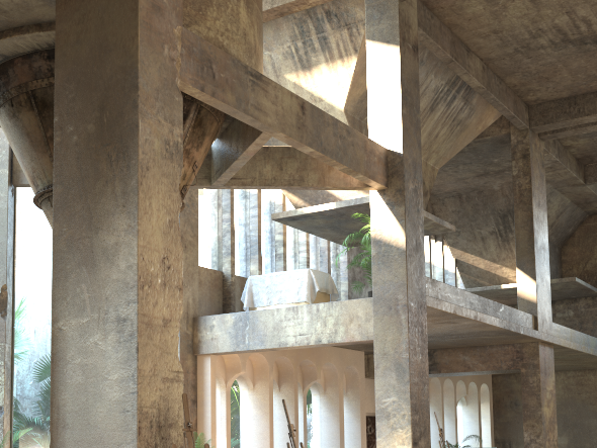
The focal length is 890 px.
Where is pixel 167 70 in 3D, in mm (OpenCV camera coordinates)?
(-1232, -1423, 8585)

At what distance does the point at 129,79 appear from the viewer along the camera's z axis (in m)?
8.28

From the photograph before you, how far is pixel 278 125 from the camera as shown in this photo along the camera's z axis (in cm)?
1187

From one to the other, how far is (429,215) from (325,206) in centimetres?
231

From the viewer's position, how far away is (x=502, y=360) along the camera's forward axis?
20357 mm

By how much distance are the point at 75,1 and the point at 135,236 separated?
2.53 meters

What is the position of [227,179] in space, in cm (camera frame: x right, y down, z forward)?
(-110, -67, 1383)

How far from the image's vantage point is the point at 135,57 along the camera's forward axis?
8.28 metres

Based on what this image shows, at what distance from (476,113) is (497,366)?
5740mm

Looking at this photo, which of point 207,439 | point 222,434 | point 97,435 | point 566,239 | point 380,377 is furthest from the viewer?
point 566,239

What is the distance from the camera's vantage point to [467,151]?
2270cm

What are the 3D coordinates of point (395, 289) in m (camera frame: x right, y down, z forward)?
(1.52, 1.04, 14.06)

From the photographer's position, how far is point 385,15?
49.8 feet

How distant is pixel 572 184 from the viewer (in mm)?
25749

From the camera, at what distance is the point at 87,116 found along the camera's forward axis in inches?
334

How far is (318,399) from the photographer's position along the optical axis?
59.0 meters

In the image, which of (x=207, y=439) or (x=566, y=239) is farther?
(x=566, y=239)

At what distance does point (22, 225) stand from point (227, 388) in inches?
1632

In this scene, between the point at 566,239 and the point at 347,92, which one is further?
the point at 566,239

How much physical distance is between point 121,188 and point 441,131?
42.3 ft

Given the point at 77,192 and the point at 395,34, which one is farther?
the point at 395,34

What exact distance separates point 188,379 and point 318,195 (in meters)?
4.62

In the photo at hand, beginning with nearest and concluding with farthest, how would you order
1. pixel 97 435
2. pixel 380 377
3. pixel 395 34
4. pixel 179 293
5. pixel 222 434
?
pixel 97 435 → pixel 179 293 → pixel 380 377 → pixel 395 34 → pixel 222 434
